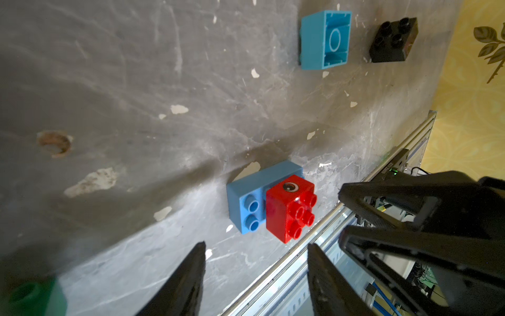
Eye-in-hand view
[request] Relative to the black brick at (393, 39), tell me if the long blue brick at (246, 196) is right or left in the image.
[reply] left
[request] With the red lego brick at (291, 207) as reference, answer right or left: where is the black brick at (393, 39) in the image?
[reply] right
[request] Approaching the black brick at (393, 39): gripper up or down in frame?
[reply] up
[request] Compared with the black brick at (393, 39), is the long blue brick at (246, 196) farther from the camera or closer to it?
[reply] closer
[request] vertically in the picture, does the long blue brick at (246, 196) go down or up to reach the black brick at (393, 39)?
[reply] up
[request] From where the camera sits, is the red lego brick at (291, 207) closer or farther than the black brick at (393, 39)?
[reply] closer
